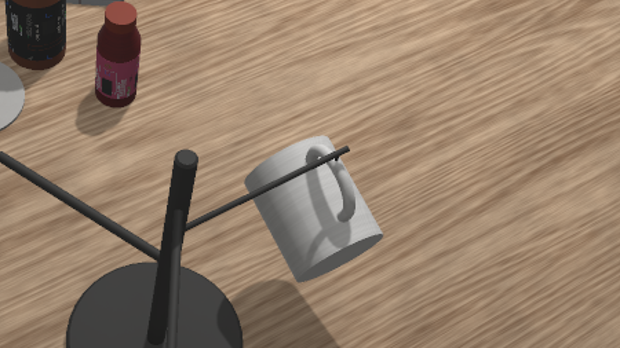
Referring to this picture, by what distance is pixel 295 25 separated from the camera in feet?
3.857

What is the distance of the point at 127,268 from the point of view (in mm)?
942

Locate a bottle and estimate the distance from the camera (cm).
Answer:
[35,2], 98.8 cm

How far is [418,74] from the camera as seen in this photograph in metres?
1.169

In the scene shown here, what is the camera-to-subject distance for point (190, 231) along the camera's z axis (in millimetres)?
994

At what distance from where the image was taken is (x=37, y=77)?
3.488ft

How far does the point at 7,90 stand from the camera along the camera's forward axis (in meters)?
1.042

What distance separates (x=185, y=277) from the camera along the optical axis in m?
0.949

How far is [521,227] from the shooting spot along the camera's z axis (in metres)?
1.075
